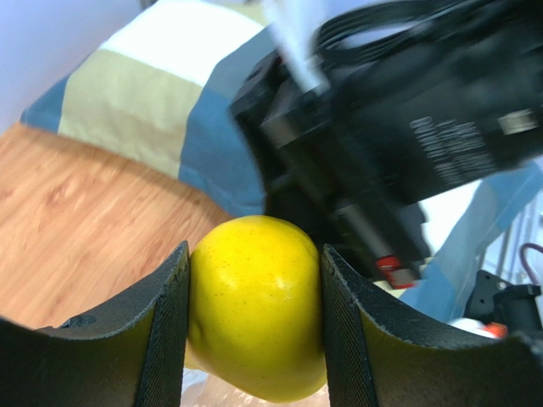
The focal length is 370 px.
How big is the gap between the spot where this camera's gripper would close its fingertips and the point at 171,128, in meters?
0.37

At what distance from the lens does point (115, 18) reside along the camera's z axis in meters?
0.68

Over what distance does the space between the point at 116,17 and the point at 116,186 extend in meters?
0.35

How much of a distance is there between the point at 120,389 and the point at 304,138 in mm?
78

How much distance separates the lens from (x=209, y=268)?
0.418ft

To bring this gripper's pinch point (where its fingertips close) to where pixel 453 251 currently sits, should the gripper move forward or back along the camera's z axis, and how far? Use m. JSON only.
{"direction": "forward", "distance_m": 0.290}

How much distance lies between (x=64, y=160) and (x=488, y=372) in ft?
2.06

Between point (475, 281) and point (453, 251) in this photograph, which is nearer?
point (453, 251)

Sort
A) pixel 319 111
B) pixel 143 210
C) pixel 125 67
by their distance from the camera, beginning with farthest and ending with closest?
1. pixel 143 210
2. pixel 125 67
3. pixel 319 111

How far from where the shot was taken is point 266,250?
0.420ft

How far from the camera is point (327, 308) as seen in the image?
0.12 metres

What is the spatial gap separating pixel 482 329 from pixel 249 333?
1.473 feet

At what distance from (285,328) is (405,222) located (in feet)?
0.18

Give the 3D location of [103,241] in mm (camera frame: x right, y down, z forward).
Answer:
(-237, 53, 506)

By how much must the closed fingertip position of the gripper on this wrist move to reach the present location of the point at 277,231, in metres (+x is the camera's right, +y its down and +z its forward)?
(0.007, -0.009, -0.014)

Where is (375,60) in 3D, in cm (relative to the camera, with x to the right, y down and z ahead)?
(3.4, -4.7, 12.1)

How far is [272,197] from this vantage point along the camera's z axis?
151 mm

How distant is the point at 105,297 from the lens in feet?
1.55

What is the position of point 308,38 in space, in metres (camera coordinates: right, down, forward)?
(0.011, -0.049, 0.110)

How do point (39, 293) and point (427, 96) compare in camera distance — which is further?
point (39, 293)

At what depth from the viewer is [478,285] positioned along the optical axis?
0.53 metres

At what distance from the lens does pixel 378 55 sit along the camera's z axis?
0.12 m

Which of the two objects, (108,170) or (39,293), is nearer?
(39,293)

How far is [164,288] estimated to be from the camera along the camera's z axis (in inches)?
3.79

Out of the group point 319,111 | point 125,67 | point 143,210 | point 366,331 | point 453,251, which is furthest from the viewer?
point 143,210

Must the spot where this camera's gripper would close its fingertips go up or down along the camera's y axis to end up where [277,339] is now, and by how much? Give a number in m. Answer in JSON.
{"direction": "down", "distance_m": 0.024}
